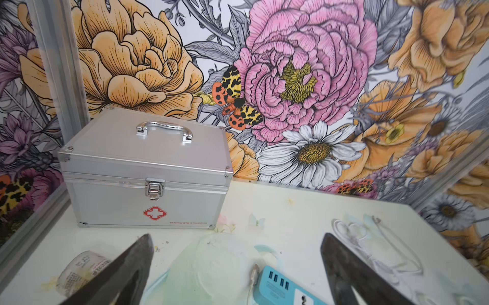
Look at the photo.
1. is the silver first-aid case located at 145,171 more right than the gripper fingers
No.
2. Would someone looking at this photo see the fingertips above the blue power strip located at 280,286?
Yes.
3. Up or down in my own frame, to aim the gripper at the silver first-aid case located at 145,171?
down
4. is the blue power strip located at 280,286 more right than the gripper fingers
Yes.
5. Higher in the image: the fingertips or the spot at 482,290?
The fingertips.
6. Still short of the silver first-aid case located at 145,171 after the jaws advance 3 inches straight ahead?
Yes.
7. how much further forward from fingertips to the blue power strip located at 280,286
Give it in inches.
4.2
